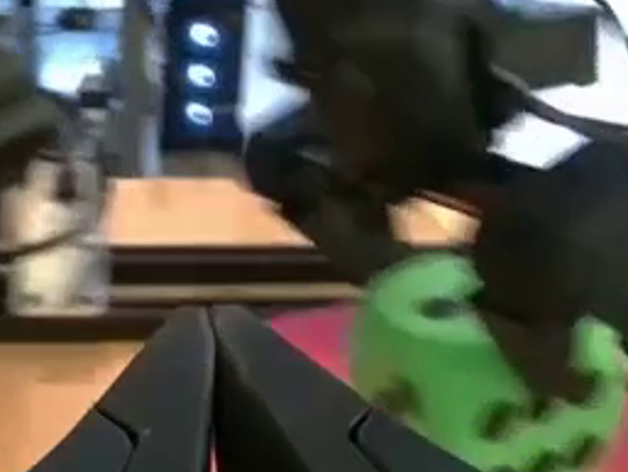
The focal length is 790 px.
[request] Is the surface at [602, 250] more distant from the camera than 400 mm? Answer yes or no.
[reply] No
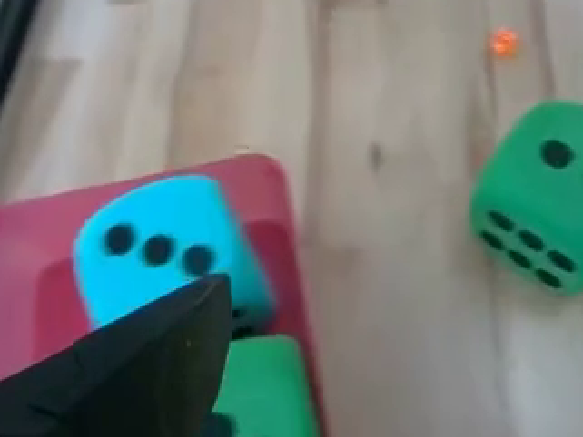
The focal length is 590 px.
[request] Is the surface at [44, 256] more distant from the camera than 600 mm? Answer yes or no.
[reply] No
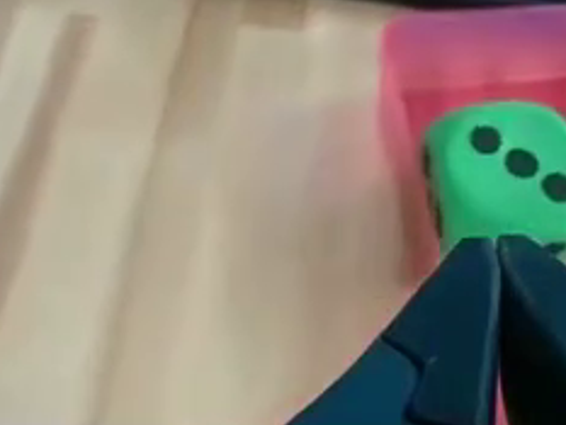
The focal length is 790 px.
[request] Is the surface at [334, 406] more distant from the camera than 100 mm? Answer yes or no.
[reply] No
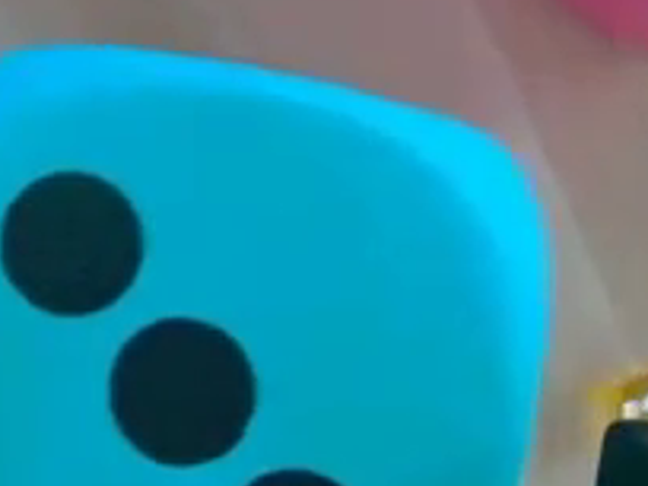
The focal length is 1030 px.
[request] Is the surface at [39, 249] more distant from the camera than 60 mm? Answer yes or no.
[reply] Yes
